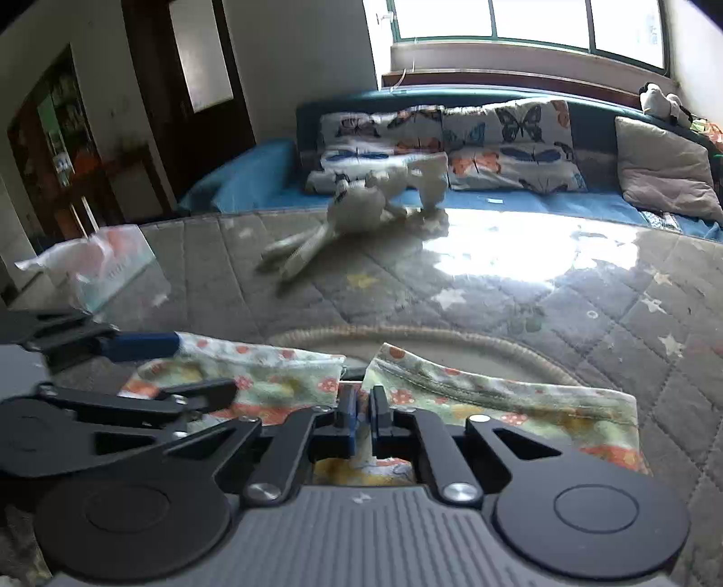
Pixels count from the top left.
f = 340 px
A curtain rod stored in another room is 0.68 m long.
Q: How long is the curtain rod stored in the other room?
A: 0.68 m
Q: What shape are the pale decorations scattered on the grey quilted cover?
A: They are star-shaped.
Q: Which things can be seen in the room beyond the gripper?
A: There is patterned fabric on a grey quilted surface, a pale plush toy, a blue sofa with cushions, a window and a dark door.
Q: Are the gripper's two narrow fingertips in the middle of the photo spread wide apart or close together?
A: They are close together, with only a narrow gap between them.
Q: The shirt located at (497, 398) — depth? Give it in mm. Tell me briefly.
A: Estimated at 166 mm.
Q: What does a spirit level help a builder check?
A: It helps check whether a surface is perfectly horizontal or vertical.
